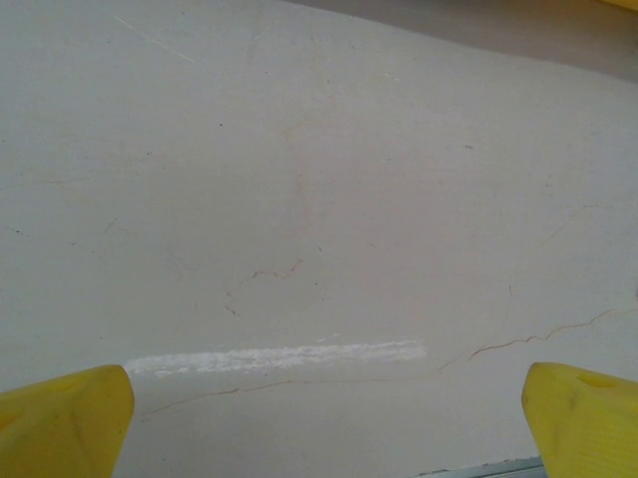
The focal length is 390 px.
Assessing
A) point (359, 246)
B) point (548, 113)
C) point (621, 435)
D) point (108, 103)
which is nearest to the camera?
point (621, 435)

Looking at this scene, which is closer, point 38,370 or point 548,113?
point 38,370

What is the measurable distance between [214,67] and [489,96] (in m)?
0.126

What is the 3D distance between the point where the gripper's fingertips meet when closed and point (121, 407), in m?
0.049

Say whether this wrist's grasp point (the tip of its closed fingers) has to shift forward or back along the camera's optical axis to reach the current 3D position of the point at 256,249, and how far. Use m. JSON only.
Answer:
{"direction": "forward", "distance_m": 0.067}

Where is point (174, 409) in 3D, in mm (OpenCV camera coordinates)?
(-59, 70, 159)

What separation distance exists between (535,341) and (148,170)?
20.9 cm

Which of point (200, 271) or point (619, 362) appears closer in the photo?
point (200, 271)

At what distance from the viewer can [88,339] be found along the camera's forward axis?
14.6 centimetres

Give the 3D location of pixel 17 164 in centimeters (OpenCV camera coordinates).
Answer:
(-10.4, -2.5, 13.3)

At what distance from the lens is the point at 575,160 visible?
0.204 m

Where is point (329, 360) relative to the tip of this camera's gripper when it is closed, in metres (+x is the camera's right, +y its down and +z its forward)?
(0.003, 0.020, 0.083)

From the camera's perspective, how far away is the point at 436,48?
173 mm

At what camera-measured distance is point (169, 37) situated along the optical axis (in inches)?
5.59

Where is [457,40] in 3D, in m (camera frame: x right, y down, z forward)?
(0.062, -0.089, 0.175)

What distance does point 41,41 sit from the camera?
0.131 meters

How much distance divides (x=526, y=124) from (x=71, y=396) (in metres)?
0.209

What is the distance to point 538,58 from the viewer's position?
0.621 feet

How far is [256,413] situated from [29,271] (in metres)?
0.104

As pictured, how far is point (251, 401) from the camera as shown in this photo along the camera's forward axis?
0.168 meters

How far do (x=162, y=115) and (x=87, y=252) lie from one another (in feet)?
0.189

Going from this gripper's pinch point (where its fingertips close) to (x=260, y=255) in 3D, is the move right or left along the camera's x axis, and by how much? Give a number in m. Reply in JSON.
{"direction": "left", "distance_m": 0.026}

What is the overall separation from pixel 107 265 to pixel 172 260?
2.3cm

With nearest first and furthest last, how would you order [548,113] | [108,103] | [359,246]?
1. [108,103]
2. [359,246]
3. [548,113]

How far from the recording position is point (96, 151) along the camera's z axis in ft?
0.457

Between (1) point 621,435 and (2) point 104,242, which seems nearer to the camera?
(1) point 621,435

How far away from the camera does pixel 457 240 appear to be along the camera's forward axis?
0.617 feet
